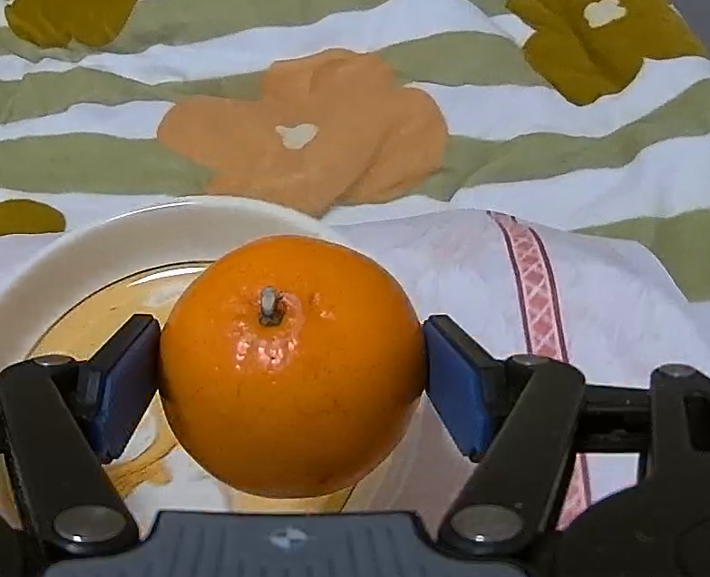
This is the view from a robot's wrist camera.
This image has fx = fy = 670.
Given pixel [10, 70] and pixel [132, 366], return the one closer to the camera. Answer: Pixel [132, 366]
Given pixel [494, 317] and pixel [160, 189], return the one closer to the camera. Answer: Pixel [494, 317]
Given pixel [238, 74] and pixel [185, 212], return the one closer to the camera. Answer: Pixel [185, 212]
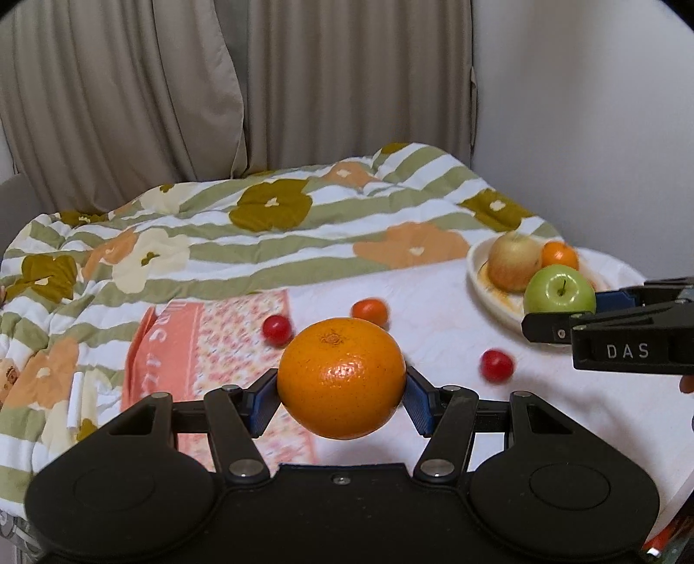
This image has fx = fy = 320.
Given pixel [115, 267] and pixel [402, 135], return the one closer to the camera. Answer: Pixel [115, 267]
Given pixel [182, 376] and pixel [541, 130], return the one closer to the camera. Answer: Pixel [182, 376]
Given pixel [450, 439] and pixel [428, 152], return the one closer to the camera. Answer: Pixel [450, 439]
